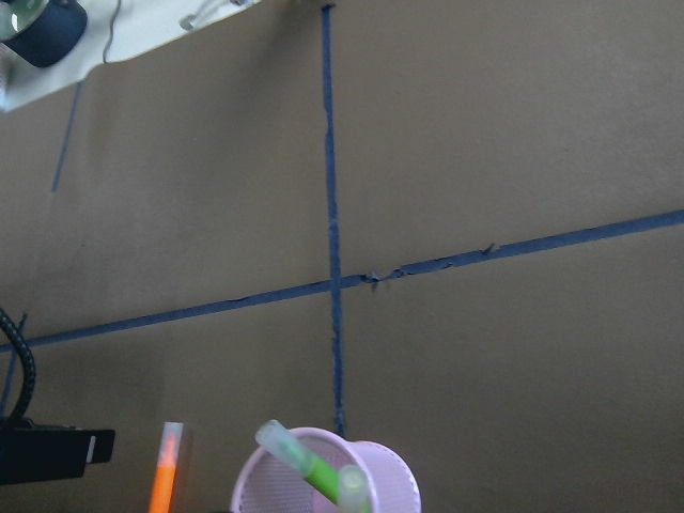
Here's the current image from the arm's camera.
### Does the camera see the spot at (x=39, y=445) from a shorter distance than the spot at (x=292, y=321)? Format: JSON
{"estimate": true}

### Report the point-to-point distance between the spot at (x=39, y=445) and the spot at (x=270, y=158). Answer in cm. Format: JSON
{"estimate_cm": 32.8}

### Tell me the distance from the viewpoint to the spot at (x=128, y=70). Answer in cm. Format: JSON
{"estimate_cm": 68.7}

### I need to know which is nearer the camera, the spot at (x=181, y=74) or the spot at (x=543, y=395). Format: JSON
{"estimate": "spot at (x=543, y=395)"}

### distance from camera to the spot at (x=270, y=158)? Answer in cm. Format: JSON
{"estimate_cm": 51.5}

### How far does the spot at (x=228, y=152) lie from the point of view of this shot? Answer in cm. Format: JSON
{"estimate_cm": 54.5}

